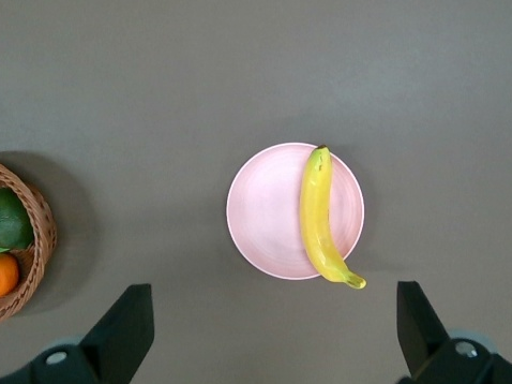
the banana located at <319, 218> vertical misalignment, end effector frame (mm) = down by 97
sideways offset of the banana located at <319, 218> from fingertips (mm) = right by 38
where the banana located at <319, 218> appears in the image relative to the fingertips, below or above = above
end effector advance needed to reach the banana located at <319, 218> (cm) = 40.2
